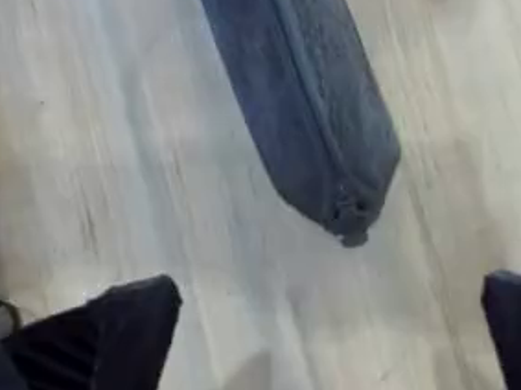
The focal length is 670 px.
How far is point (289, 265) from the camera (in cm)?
42.0
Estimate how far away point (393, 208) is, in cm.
42.3
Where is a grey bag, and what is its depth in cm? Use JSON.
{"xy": [275, 6], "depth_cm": 34.2}
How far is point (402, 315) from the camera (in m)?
0.416
